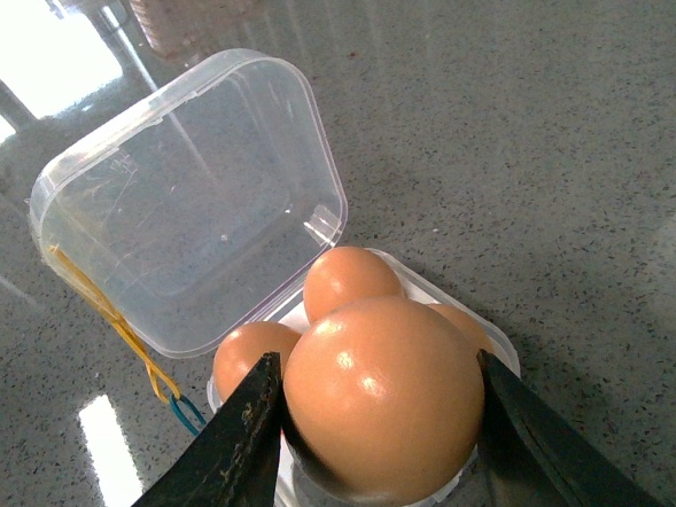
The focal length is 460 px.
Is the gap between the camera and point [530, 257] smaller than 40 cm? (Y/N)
Y
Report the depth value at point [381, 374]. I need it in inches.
approximately 3 in
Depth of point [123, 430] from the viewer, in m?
approximately 0.24 m
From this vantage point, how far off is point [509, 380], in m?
approximately 0.09 m
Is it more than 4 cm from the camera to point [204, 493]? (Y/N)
Y
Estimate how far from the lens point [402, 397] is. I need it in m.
approximately 0.08 m
